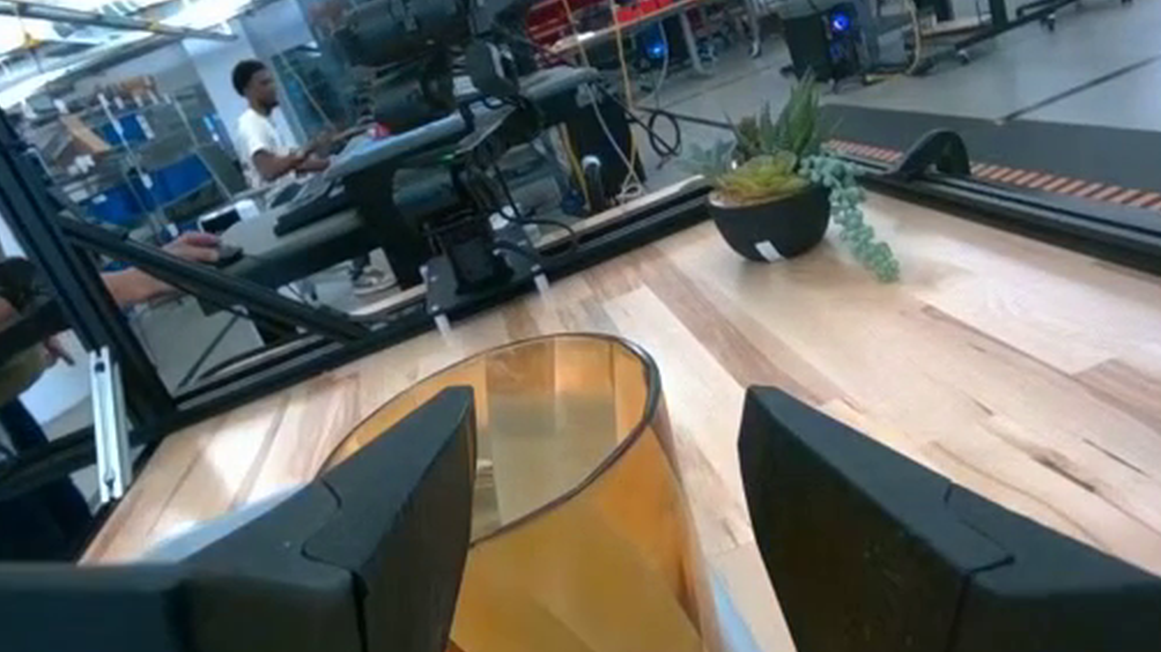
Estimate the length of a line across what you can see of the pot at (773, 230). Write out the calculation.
Real size ≈ 8.6 cm
Opposite edges: (720, 233), (828, 218)
Size in the image = √((828 - 720)² + (233 - 218)²) = 109 px
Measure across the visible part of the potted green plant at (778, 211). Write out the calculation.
Real size ≈ 11.3 cm
Opposite edges: (721, 237), (854, 177)
Size in the image = √((854 - 721)² + (237 - 177)²) = 146 px
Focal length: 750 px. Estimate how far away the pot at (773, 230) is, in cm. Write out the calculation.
Distance from the camera = focal length · real size / size in the image = 750 · 8.6 / 109 = 59.2 cm
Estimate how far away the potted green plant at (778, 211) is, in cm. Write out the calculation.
Distance from the camera = focal length · real size / size in the image = 750 · 11.3 / 146 = 58.0 cm
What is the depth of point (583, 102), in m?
1.214
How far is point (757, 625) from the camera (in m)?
0.302
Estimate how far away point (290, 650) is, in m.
0.047
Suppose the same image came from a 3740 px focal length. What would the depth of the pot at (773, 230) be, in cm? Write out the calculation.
Distance from the camera = focal length · real size / size in the image = 3740 · 8.6 / 109 = 295.1 cm
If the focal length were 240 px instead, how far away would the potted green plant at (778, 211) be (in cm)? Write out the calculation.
Distance from the camera = focal length · real size / size in the image = 240 · 11.3 / 146 = 18.6 cm
